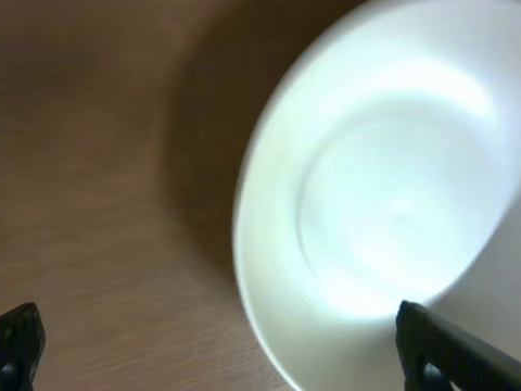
Q: State whether the white bowl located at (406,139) appears left or right of the gripper. Answer in JSON.
A: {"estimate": "right"}
Q: Given the gripper's current pointing direction, how far ahead of the fingertips is the white bowl in inches? Answer in JSON.
A: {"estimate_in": 4.7}
Q: In the gripper frame, how far must I translate up or down so I'm aligned with the white bowl in inches? Answer in JSON. Count down as positive.
A: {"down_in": -0.7}
